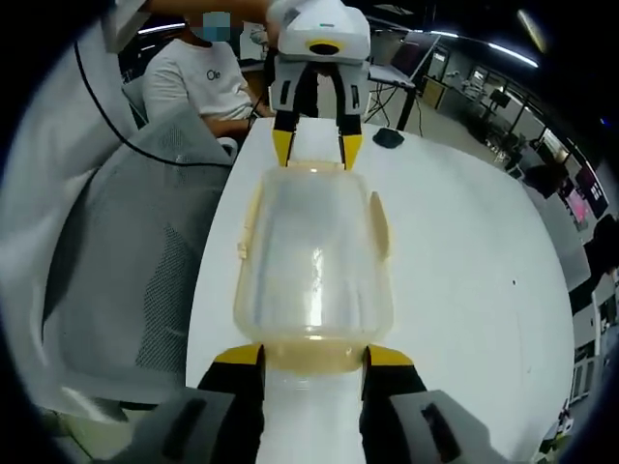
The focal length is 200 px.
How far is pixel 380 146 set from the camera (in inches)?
17.25

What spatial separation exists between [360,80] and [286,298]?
0.23 meters

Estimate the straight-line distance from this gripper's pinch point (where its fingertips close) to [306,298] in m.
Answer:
0.06

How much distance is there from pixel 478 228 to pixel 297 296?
1.354 feet

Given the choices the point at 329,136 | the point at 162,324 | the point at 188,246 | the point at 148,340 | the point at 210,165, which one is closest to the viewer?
the point at 148,340

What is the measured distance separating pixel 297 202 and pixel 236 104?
70.7 cm

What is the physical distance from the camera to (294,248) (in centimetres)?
20.7

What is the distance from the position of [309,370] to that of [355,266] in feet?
0.39

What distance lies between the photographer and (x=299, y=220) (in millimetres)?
217

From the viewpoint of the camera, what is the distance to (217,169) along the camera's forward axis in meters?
0.34

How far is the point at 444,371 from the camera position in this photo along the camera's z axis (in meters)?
0.19

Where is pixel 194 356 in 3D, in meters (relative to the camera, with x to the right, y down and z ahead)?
(-0.136, 0.129, 0.185)

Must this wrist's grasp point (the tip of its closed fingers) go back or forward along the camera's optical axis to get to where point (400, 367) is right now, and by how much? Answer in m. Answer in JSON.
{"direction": "back", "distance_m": 0.052}

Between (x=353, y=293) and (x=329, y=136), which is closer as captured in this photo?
(x=353, y=293)

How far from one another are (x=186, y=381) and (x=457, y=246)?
46.1cm

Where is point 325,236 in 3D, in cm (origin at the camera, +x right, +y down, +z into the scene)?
(1.5, -1.0, 21.1)

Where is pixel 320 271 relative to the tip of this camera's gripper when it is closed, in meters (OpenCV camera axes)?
(-0.002, -0.031, 0.067)

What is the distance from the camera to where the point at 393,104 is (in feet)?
7.81

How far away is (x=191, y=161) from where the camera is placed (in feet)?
0.94

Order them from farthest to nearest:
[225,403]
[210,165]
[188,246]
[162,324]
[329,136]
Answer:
[329,136]
[210,165]
[188,246]
[162,324]
[225,403]

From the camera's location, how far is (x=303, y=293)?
0.603 ft

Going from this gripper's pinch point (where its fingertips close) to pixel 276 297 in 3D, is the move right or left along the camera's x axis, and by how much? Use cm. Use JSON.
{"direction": "left", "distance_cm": 4.4}

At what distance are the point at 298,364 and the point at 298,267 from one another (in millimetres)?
103

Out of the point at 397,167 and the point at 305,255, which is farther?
the point at 397,167

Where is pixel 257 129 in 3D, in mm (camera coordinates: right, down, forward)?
(-134, -294, 440)

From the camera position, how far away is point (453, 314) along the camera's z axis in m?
0.23

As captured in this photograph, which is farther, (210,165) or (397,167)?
(397,167)
